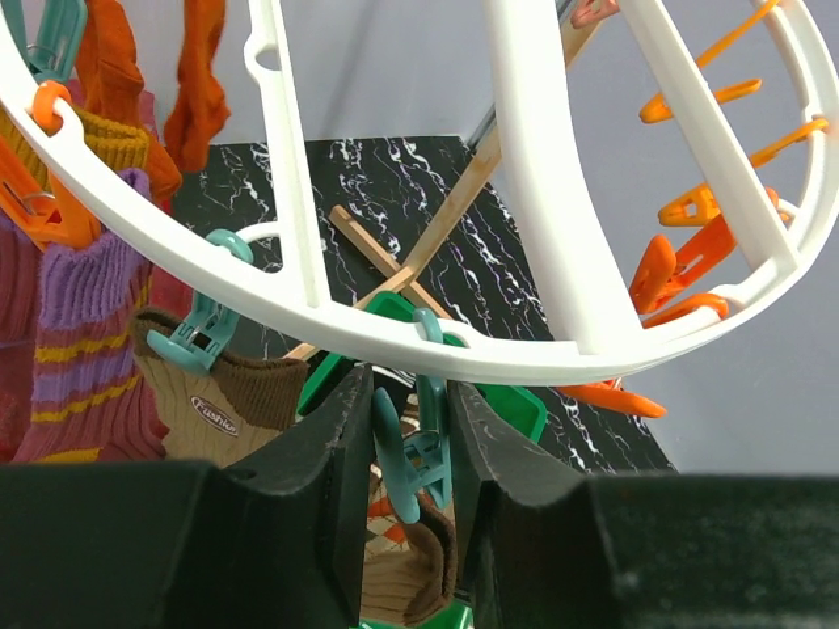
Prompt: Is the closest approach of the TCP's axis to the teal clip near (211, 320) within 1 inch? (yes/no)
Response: No.

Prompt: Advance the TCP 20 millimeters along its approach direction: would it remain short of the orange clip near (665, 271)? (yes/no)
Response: Yes.

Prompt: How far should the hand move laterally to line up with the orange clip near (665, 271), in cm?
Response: 8.4 centimeters to the right, more or less.

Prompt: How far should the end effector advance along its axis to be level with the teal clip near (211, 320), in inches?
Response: Around 0.5 inches to go.

